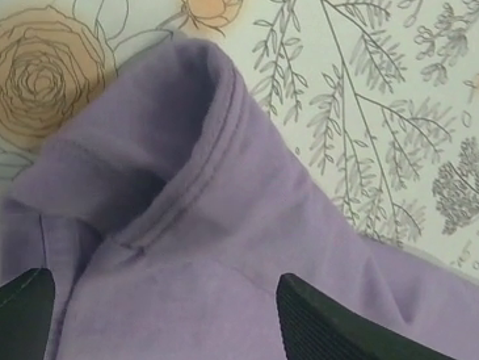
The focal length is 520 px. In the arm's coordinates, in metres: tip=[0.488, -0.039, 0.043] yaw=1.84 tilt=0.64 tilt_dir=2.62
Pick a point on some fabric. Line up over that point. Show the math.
Fabric: pixel (168, 208)
Spot straight below the gripper: (134, 255)
Offset right in the picture ≈ 0.009 m
Offset up in the picture ≈ 0.016 m
Picture right, in the arm's axes = (cos(yaw), sin(yaw)) = (cos(1.84), sin(1.84)) = (-0.266, 0.964)
Picture up, in the arm's axes = (-sin(yaw), cos(yaw)) = (-0.964, -0.266)
Move = offset right * picture right + offset up * picture up = 0.009 * (-0.266, 0.964) + 0.016 * (-0.964, -0.266) = (-0.018, 0.004) m
Target = tip + move = (0.488, -0.039) + (-0.018, 0.004) = (0.470, -0.035) m
Length of the move = sqrt((-0.018)^2 + 0.004^2) = 0.018 m
Lined up before moving (within 0.02 m)? 0.018 < 0.02, so yes
